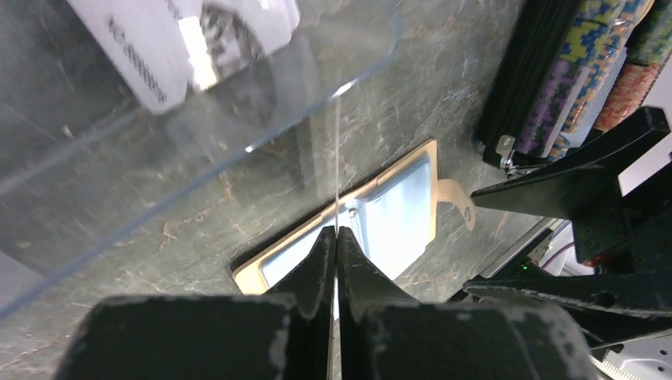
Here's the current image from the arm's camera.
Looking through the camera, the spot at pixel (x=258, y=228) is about 18 cm away.
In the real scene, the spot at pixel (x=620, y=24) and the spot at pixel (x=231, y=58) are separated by 27 cm, point to point.
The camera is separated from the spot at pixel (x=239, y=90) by 14 cm.
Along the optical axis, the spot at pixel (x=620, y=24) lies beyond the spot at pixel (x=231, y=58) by 11 cm.
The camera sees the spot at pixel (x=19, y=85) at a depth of 10 cm.
